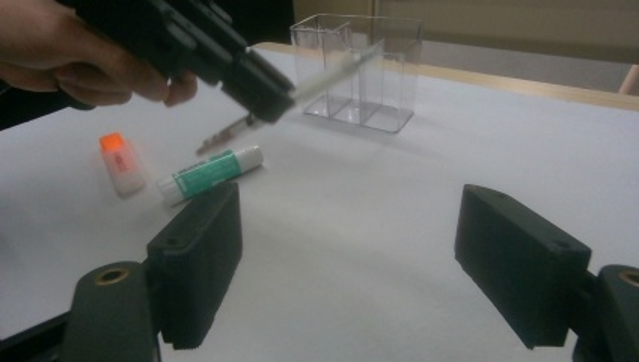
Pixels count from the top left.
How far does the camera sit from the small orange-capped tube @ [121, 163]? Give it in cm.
33.3
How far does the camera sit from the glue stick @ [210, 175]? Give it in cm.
29.4
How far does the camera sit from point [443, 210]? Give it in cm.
26.3
